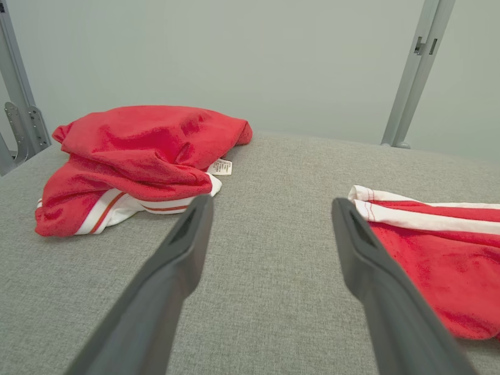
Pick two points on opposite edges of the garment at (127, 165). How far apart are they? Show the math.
Actual span ~ 23.5 cm
Edges: (46, 182), (248, 142)
Apparent span = sqrt((248 - 46)**2 + (182 - 142)**2) = 206 px
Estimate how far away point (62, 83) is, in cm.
74.8
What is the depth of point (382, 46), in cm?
65.0
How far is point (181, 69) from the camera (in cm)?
71.0
